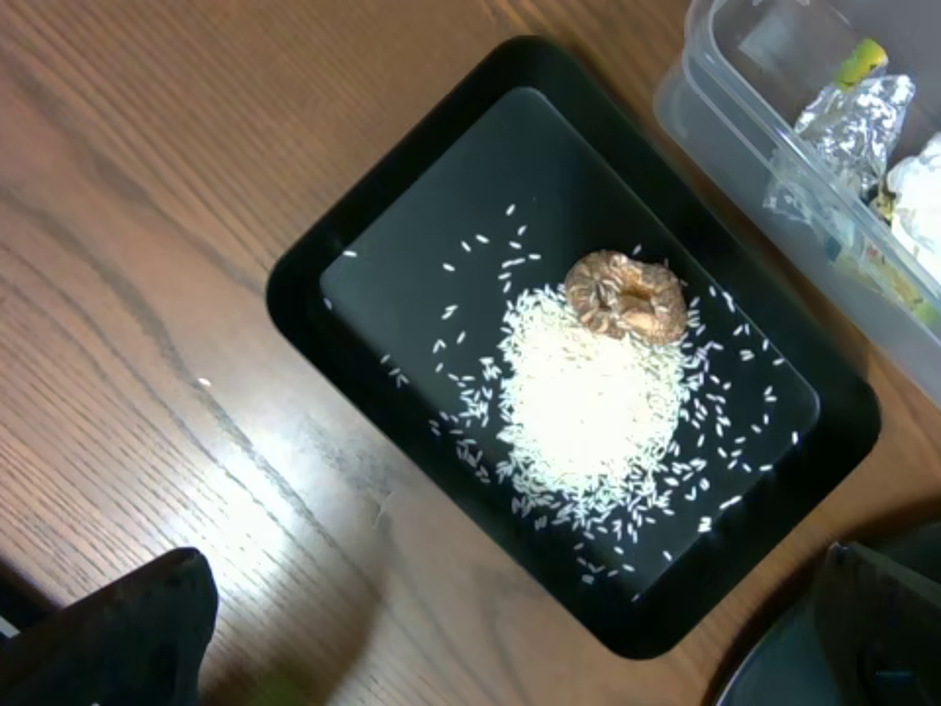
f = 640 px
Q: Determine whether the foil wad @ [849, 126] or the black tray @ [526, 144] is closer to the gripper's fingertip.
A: The black tray
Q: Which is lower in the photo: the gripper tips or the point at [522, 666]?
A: The point at [522, 666]
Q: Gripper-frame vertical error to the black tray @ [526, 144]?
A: Up by 24 mm
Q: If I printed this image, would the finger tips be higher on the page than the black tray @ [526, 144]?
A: No
